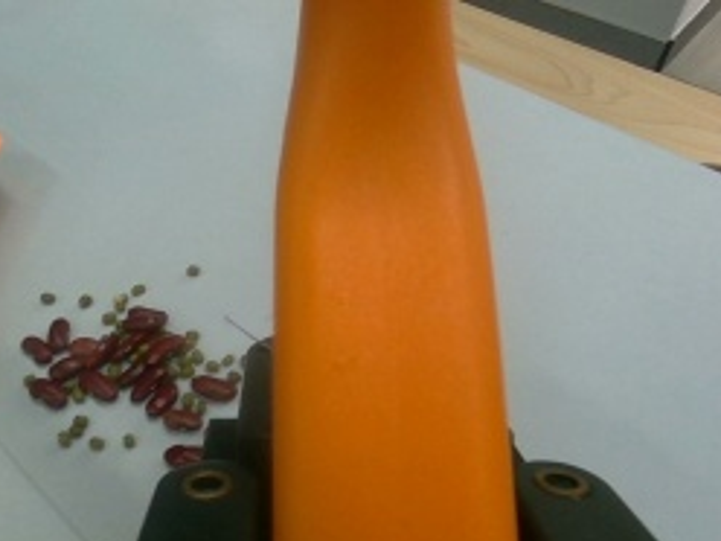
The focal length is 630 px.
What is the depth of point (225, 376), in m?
0.226
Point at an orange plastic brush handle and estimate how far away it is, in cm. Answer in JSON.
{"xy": [396, 533], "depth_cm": 6.5}
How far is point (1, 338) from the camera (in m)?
0.239
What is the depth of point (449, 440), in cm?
6.8
